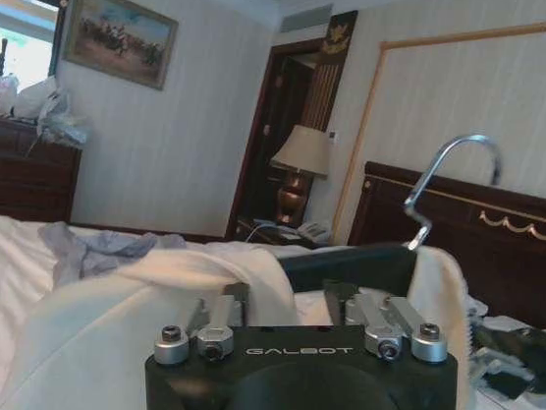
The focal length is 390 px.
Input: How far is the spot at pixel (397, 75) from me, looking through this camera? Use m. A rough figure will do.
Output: Roughly 2.5 m from the viewpoint.
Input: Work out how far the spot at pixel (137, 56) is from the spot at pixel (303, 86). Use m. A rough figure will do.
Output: I'd say 1.5 m.
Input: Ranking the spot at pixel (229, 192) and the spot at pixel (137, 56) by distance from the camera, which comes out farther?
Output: The spot at pixel (229, 192) is farther.
